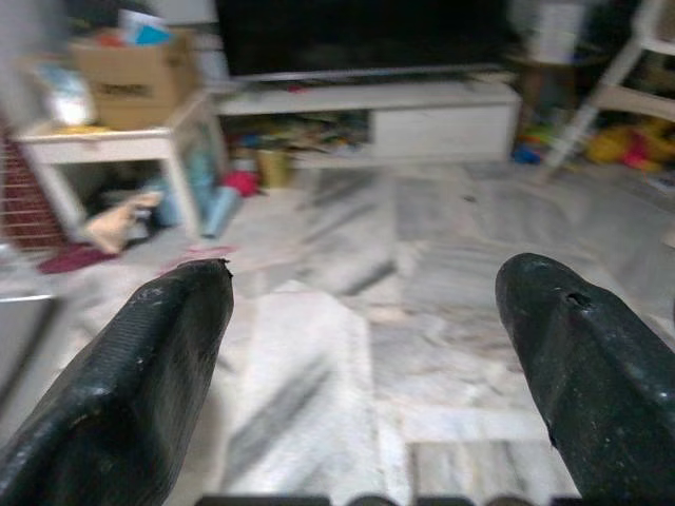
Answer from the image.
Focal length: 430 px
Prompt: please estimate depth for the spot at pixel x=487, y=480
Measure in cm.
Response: It's about 83.3 cm away.

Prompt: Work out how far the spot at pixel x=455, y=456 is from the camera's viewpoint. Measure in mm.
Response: It's 869 mm away.

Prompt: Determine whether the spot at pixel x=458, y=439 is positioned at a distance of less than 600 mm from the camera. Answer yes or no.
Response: no

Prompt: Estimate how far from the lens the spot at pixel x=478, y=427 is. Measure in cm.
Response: It's about 91.3 cm away.

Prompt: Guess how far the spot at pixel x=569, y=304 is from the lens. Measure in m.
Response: Approximately 0.074 m.

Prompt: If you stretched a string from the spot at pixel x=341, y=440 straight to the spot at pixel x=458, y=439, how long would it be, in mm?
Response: About 246 mm, straight-line.

